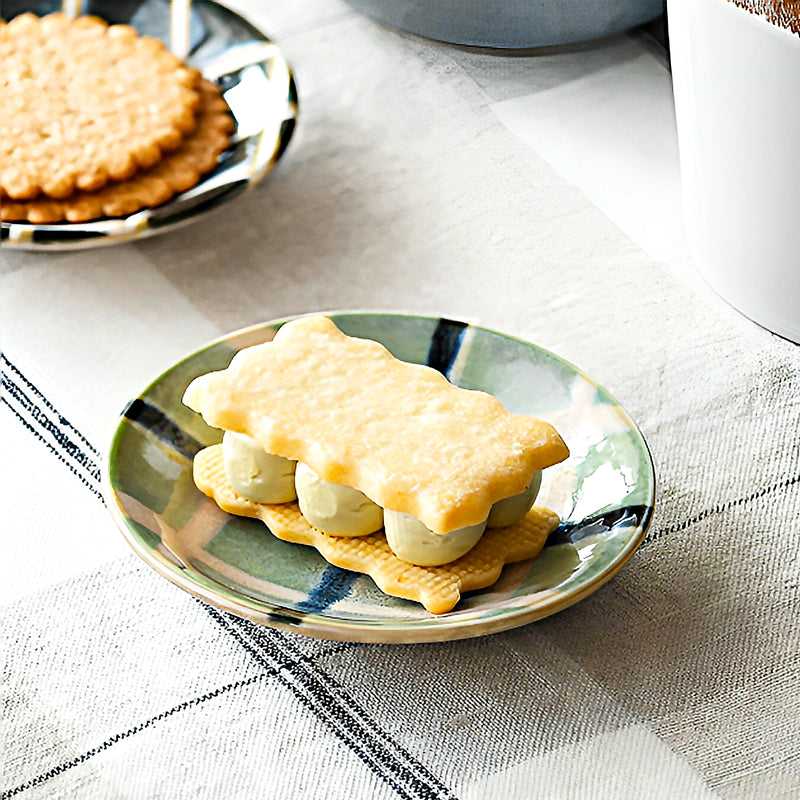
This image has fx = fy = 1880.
How long is it, the top biscuit at (376, 422)? No need to be exact. -> 0.09 m
Determine the length of the green grid ceramic plate at (349, 596). No need to be exact. -> 0.13 m
Estimate depth: the green grid ceramic plate at (349, 596). No need to be exact. -> 0.45 m
